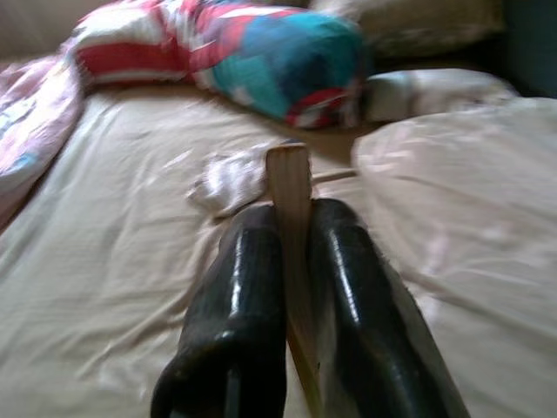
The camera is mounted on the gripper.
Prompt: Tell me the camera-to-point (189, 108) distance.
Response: 82.5 centimetres

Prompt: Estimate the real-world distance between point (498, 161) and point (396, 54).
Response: 49.3 centimetres

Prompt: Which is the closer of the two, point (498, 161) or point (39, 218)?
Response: point (498, 161)

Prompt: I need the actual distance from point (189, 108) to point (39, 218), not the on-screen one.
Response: 39.3 centimetres

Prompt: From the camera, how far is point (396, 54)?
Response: 80.6 centimetres

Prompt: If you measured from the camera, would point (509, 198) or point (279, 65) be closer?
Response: point (509, 198)

